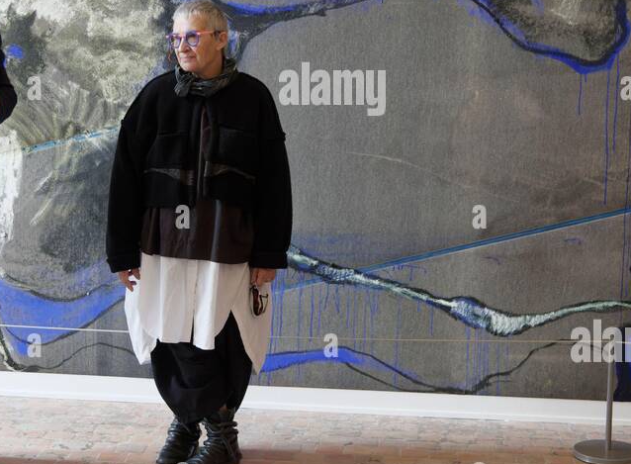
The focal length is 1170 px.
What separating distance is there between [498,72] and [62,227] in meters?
2.01

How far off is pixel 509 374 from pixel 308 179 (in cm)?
119

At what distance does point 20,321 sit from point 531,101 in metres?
2.43

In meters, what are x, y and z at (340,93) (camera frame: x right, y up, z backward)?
(0.11, 0.59, -4.97)

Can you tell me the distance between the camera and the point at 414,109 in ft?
16.2

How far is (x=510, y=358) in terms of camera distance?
197 inches

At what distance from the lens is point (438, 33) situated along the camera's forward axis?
4.89 m

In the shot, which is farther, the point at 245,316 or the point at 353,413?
the point at 353,413

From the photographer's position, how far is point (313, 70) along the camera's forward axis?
4.96 meters

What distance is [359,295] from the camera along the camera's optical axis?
5049 millimetres

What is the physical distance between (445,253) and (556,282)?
0.48 m

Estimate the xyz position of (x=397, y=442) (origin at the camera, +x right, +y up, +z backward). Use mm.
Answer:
(321, -821, -4661)

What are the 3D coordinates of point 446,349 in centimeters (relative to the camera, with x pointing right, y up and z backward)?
(56, -50, -503)

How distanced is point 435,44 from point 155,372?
5.95ft

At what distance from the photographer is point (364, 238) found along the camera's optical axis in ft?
16.5

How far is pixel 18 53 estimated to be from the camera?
16.8ft

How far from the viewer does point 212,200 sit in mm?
4045

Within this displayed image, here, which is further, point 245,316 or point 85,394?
point 85,394

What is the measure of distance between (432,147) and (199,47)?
1.37m

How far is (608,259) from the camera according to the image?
4.91 metres

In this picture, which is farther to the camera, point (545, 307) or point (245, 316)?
point (545, 307)
